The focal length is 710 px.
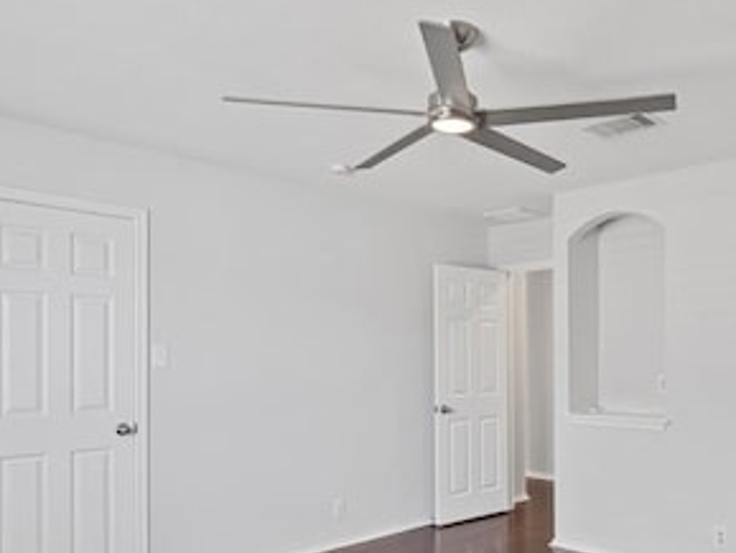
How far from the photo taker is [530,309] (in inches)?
303

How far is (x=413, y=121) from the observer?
3.70 metres

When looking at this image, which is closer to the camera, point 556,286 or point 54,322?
point 54,322

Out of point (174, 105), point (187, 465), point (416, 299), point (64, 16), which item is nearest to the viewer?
point (64, 16)

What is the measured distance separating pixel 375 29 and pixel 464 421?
12.2 feet

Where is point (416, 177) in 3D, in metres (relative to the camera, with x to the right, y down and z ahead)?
(0.35, -0.63, 4.76)

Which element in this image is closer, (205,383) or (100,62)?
(100,62)

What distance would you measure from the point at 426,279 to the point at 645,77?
2985 mm

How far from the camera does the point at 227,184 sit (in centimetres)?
474

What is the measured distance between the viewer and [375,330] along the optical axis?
540cm

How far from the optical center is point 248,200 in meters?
4.82

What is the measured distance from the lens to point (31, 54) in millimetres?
3182

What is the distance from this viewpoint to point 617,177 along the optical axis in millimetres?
4552

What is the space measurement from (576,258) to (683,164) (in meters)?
1.11

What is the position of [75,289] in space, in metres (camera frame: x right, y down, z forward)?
(-1.51, 0.10, 4.12)

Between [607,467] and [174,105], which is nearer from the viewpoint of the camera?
[174,105]

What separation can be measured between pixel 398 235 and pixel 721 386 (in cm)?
266

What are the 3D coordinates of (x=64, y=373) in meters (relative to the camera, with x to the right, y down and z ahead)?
(-1.56, 0.54, 4.04)

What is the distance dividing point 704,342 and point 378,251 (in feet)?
8.09

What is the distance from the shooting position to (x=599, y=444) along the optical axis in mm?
4577

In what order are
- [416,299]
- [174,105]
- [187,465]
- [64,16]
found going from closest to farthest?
[64,16] → [174,105] → [187,465] → [416,299]

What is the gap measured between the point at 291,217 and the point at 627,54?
2758 millimetres

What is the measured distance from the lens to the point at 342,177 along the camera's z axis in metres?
4.90
